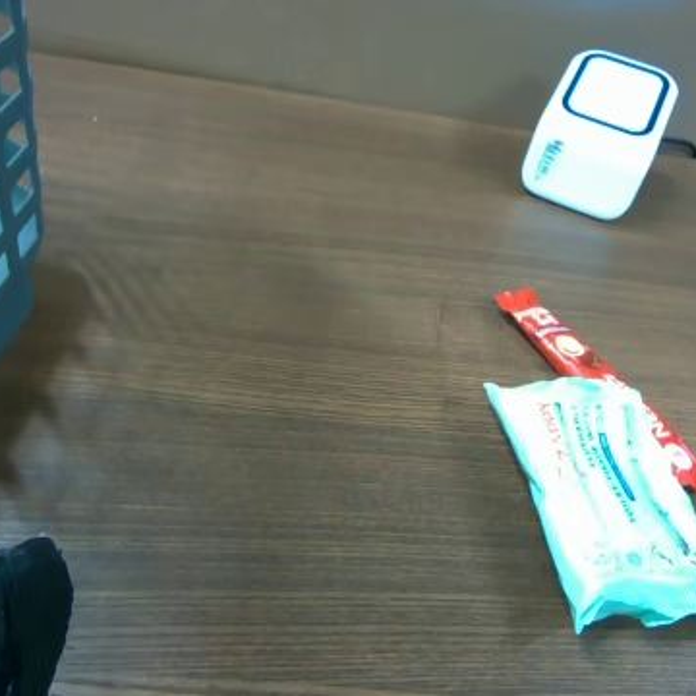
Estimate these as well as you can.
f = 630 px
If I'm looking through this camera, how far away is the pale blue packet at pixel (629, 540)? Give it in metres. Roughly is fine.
It's 0.25 metres away.
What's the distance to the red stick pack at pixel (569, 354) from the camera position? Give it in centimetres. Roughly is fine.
The depth is 35 centimetres.
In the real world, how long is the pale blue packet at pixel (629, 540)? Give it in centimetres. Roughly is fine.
It comes to about 12 centimetres.
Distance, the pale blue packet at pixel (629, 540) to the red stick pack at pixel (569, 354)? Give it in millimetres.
About 125 millimetres apart.
